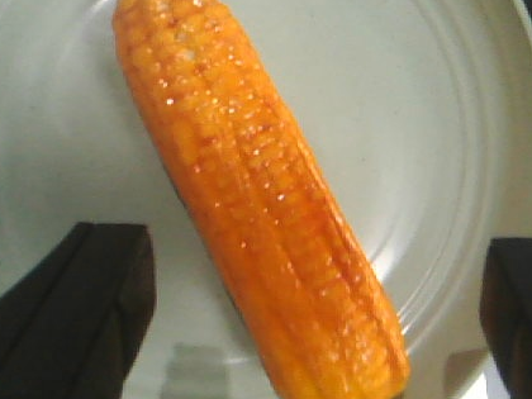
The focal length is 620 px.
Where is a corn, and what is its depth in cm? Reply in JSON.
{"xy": [307, 293], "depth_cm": 16.0}
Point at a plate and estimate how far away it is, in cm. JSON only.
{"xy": [385, 20], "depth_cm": 21.4}
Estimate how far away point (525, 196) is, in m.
0.198
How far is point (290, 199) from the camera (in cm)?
16.4
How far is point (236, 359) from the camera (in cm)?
19.0
